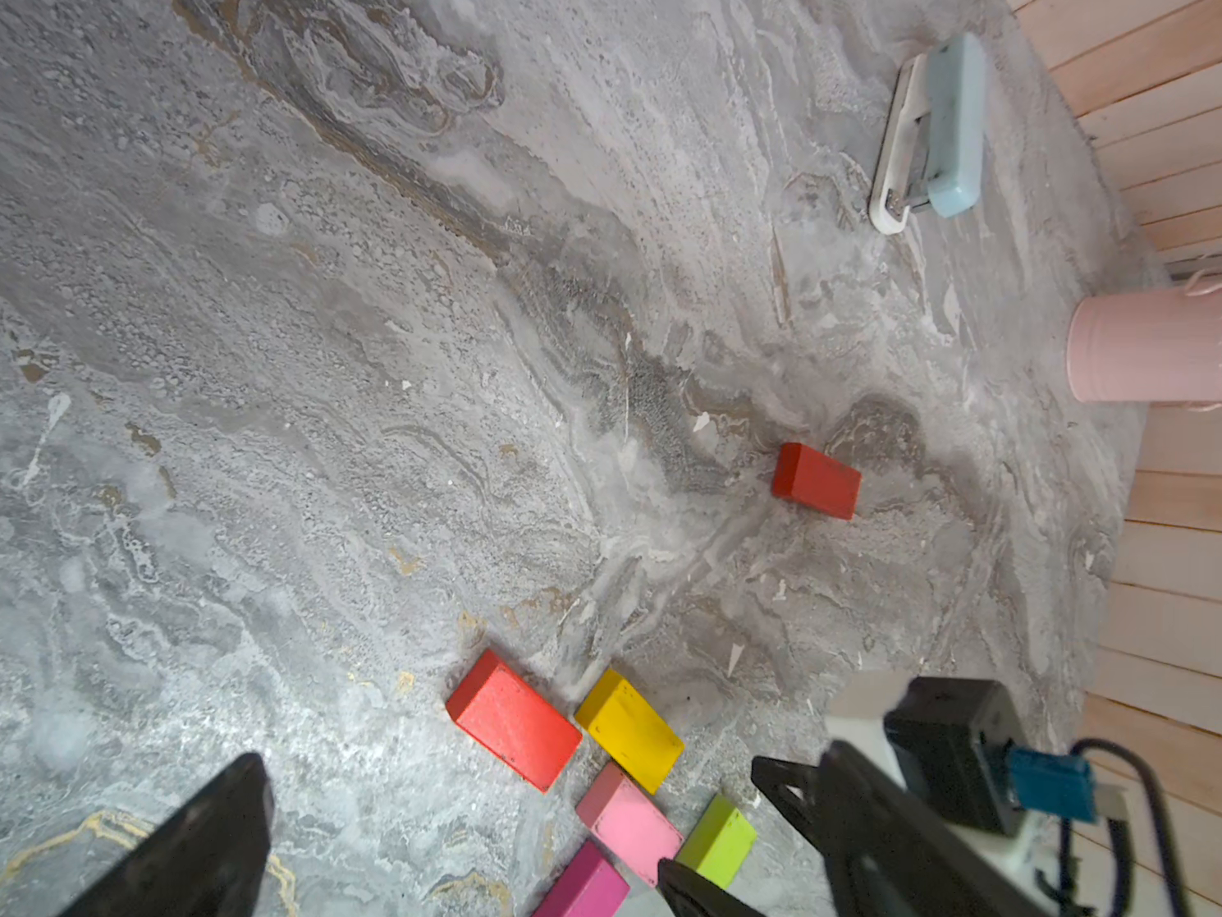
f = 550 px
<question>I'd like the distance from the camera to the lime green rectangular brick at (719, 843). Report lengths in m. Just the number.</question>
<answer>0.302</answer>
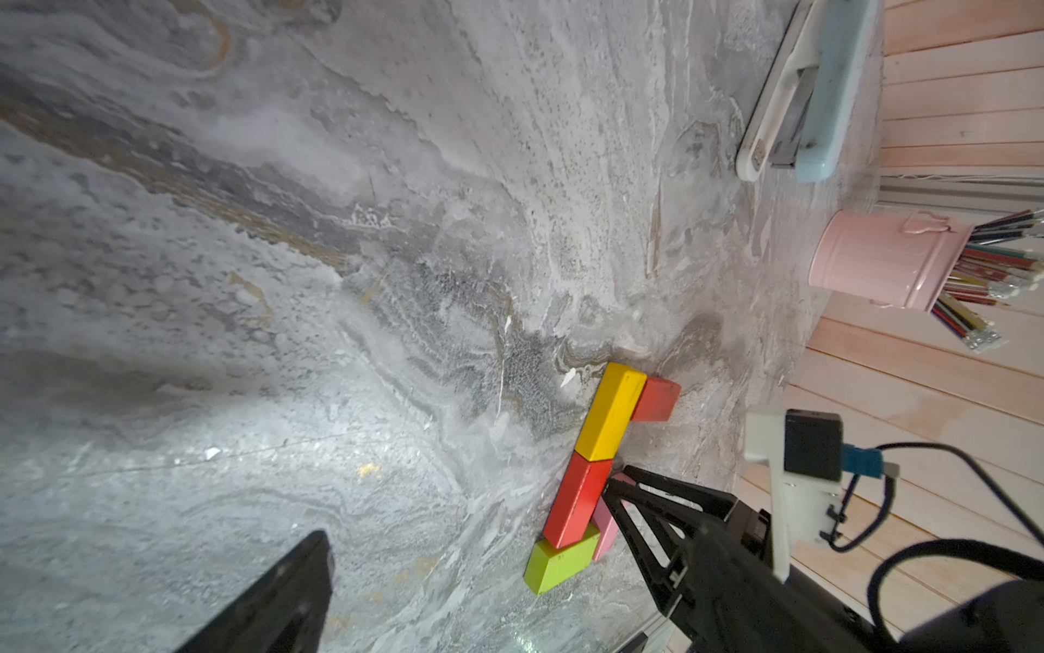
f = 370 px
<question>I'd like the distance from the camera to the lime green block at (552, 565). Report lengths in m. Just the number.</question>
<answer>0.242</answer>
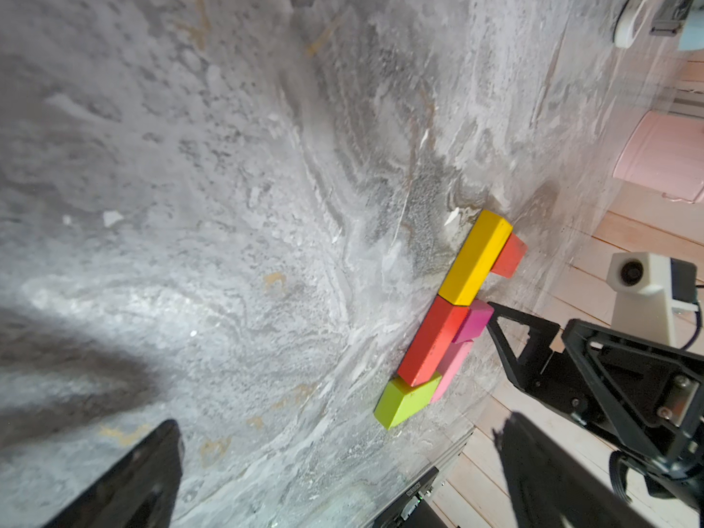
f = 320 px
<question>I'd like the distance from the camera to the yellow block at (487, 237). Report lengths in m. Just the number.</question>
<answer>0.201</answer>
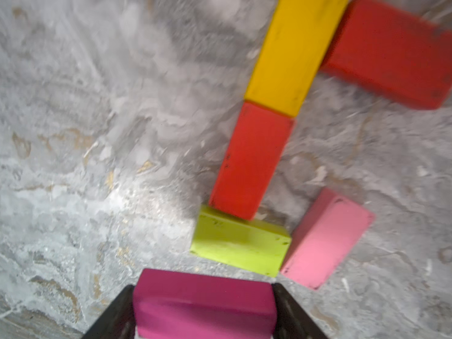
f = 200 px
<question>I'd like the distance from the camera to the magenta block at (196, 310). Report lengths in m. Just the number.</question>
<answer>0.082</answer>
